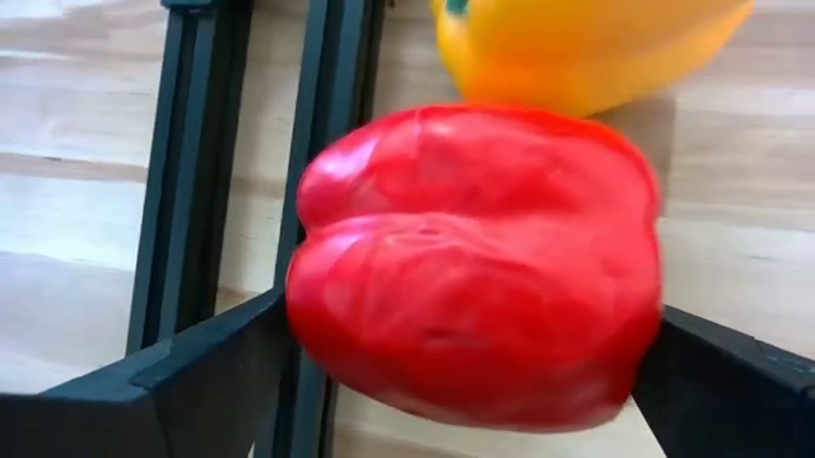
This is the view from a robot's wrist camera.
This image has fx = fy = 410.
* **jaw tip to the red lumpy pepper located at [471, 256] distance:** 39 mm.
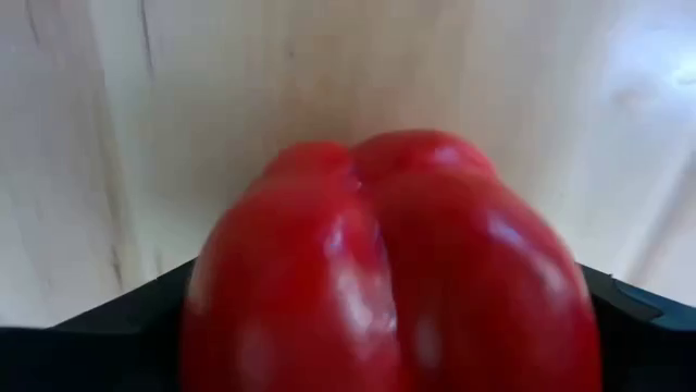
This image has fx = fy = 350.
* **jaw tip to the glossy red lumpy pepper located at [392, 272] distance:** 44 mm.
